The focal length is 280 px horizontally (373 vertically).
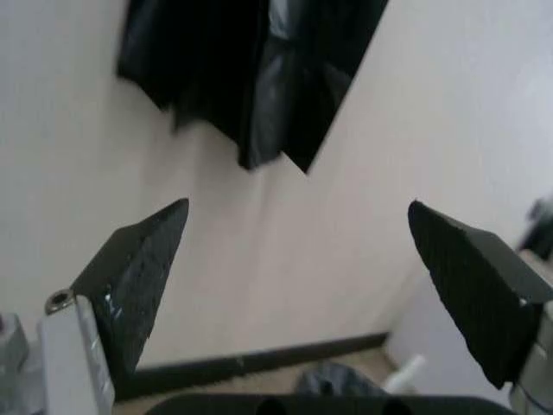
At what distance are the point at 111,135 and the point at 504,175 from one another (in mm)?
1290

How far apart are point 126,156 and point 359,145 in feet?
1.374

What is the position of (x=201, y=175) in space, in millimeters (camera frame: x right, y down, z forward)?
(-104, -39, 404)

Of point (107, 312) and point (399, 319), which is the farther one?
point (399, 319)

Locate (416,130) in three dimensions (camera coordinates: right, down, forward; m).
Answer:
(0.330, -0.140, 0.643)

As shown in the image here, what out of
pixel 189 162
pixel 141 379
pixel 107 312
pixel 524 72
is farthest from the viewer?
pixel 524 72

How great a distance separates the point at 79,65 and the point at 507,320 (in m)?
0.350

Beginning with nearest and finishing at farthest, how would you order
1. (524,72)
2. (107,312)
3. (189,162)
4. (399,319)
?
1. (107,312)
2. (189,162)
3. (524,72)
4. (399,319)

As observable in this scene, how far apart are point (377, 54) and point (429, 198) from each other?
48.2 cm

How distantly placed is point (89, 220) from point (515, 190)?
149.3 cm

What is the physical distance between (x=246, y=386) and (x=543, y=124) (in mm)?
1233

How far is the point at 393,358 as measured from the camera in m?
0.972

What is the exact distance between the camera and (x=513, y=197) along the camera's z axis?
1187 mm

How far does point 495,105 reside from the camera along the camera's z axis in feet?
2.567

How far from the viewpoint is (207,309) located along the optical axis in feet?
1.740

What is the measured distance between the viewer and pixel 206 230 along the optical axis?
449mm

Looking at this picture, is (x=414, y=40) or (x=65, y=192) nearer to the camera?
(x=65, y=192)

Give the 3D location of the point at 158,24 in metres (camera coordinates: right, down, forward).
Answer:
(-0.110, -0.133, 0.266)

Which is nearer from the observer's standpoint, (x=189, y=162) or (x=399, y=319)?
(x=189, y=162)

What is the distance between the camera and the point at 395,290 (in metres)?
1.002

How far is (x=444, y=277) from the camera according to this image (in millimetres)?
100

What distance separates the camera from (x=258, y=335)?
2.166 ft

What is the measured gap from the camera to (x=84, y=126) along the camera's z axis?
0.300 m
